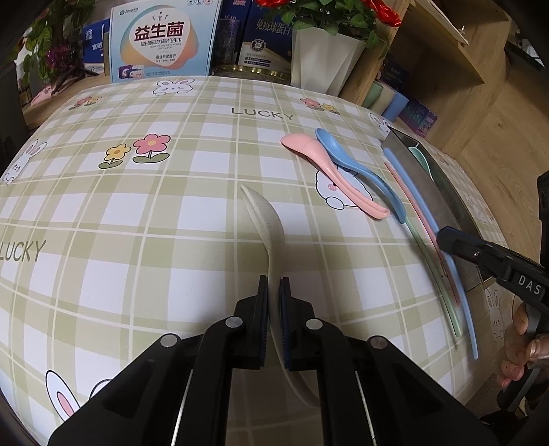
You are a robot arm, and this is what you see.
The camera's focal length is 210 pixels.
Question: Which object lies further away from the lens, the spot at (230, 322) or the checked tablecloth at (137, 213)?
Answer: the checked tablecloth at (137, 213)

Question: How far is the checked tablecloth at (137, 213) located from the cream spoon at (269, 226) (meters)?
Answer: 0.101 metres

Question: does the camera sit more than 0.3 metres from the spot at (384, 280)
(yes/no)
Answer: no

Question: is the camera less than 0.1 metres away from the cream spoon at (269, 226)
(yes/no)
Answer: no

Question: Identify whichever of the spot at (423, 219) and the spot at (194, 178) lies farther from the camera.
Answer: the spot at (423, 219)

